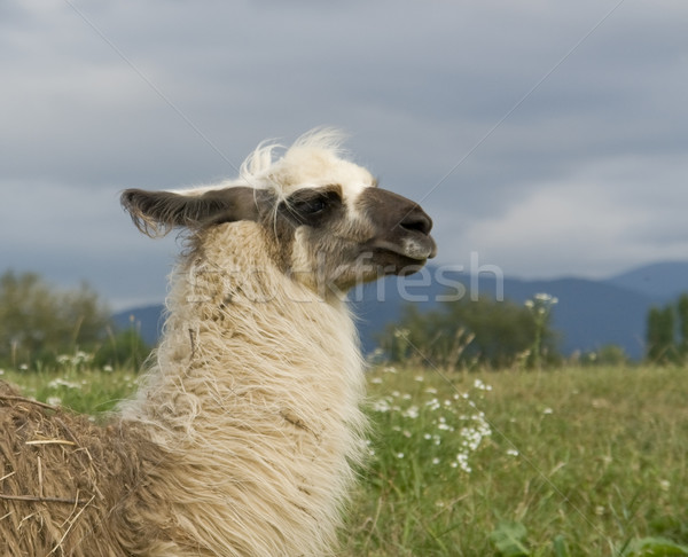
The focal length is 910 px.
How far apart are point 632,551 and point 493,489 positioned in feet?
4.03

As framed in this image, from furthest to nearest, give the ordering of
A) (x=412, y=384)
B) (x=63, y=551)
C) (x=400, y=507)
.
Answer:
1. (x=412, y=384)
2. (x=400, y=507)
3. (x=63, y=551)

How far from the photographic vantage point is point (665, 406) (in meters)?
7.19

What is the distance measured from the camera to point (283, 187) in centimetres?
392

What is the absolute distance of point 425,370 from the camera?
26.8 ft

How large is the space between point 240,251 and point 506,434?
2.94 meters

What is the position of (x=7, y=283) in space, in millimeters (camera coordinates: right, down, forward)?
(-12299, 189, 33219)

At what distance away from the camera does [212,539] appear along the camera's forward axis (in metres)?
3.10

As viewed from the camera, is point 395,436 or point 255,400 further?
point 395,436

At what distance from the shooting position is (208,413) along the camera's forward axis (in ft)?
10.9

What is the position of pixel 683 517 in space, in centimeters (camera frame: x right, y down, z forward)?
(174, 122, 465)

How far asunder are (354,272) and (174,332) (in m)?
0.80

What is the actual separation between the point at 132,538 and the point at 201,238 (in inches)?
49.7

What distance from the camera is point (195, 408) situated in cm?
329

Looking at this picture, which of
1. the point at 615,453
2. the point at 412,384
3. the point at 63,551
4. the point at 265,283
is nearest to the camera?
the point at 63,551

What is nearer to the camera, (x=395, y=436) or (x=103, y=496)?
(x=103, y=496)

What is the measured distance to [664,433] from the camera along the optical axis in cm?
636

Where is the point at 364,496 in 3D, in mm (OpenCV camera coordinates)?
(107, 1169, 4863)

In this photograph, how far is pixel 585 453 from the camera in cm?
577

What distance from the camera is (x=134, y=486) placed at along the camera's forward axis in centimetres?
307

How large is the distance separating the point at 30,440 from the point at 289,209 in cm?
139

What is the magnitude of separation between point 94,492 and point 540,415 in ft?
13.7

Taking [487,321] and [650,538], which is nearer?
[650,538]
